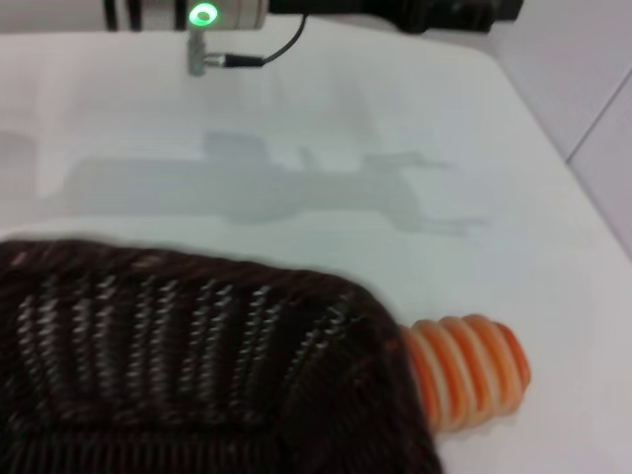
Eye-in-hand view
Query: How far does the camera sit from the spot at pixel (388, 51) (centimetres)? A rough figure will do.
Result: 65 cm
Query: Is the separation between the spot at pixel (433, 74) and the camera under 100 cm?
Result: yes
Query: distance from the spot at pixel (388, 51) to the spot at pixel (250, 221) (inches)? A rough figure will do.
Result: 12 in
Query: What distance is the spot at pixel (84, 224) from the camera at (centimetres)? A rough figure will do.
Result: 39 cm
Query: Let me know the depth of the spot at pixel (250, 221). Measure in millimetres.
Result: 422 mm
